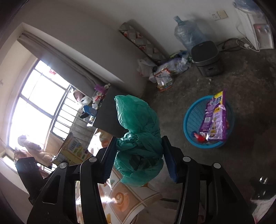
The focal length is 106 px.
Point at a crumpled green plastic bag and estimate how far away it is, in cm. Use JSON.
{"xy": [138, 131], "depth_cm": 11.5}
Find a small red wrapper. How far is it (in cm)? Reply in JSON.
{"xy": [198, 137], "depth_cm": 40.9}
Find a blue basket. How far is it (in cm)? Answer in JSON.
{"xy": [191, 119], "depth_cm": 50.7}
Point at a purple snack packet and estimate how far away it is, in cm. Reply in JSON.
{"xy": [215, 117], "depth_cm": 35.9}
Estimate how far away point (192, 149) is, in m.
0.59
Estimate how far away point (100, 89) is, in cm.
124.6
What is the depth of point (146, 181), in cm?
10.6
